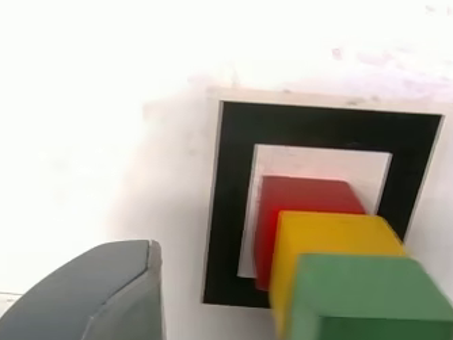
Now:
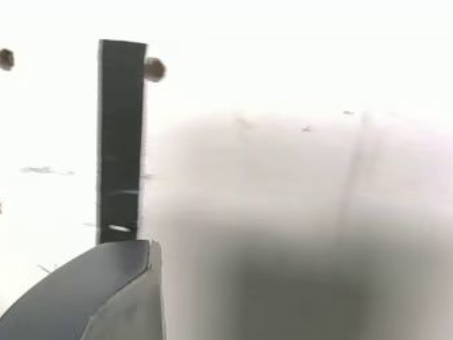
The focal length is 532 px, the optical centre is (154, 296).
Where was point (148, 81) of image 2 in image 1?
out of view
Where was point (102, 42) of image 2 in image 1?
out of view
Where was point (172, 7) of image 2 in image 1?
out of view
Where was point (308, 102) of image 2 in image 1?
out of view
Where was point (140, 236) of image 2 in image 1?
out of view
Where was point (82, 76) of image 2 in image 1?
out of view
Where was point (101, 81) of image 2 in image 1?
out of view
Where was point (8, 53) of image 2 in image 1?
out of view
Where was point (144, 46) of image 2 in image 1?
out of view
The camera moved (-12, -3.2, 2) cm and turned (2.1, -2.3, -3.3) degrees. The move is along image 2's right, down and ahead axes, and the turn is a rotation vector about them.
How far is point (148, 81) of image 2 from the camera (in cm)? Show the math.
Same point in image 1: out of view, so can't triangulate
Estimated depth: about 22.0 cm
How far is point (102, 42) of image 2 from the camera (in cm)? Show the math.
Same point in image 1: out of view, so can't triangulate
Estimated depth: about 21.5 cm
